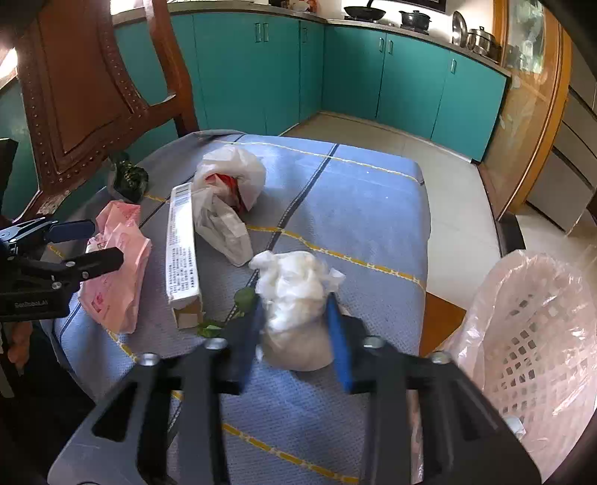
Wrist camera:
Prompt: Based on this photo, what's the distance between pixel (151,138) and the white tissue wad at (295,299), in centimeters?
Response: Looks like 60.0 centimeters.

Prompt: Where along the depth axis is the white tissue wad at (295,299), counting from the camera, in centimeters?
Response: Estimated at 10.7 centimeters.

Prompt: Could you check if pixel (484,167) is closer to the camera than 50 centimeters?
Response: No.

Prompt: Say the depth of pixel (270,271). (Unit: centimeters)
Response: About 12.4 centimeters.

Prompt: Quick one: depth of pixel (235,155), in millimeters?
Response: 185 millimeters.

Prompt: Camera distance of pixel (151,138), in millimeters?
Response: About 466 millimeters from the camera.

